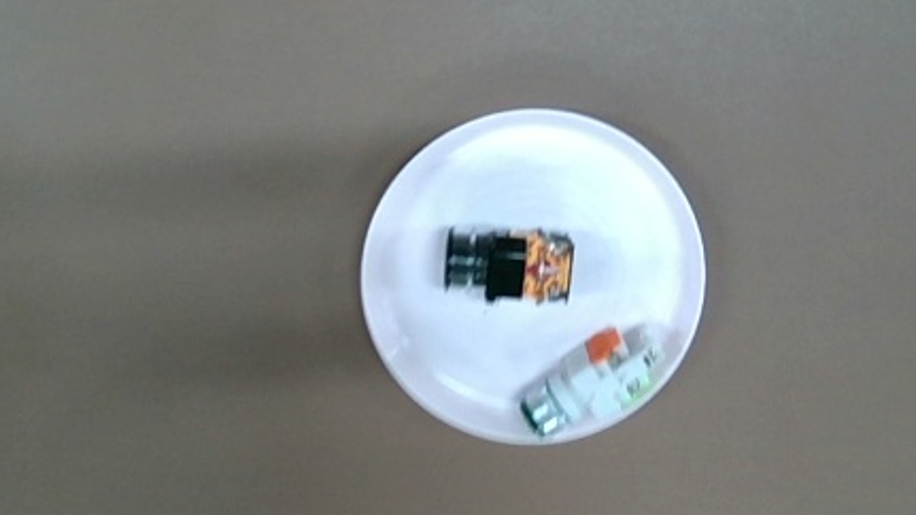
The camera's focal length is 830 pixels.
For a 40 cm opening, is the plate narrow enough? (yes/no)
Yes
